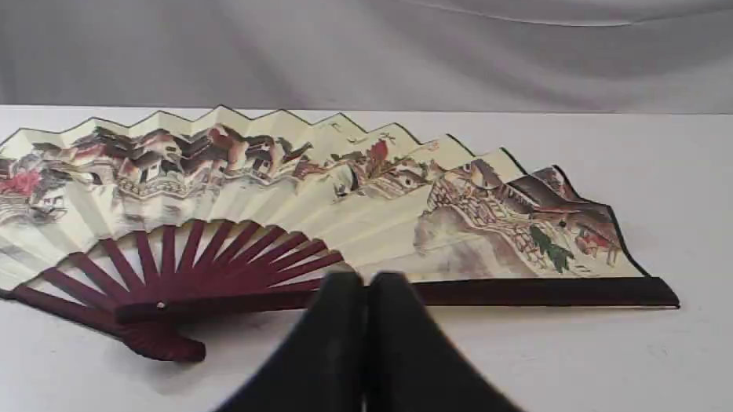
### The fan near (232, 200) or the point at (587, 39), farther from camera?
The point at (587, 39)

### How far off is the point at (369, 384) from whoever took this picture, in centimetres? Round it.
10 centimetres

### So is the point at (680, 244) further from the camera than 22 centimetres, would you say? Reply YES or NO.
YES

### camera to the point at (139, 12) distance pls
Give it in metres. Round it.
1.37 metres

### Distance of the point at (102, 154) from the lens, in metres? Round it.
0.59 metres

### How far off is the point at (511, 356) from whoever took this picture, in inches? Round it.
16 inches

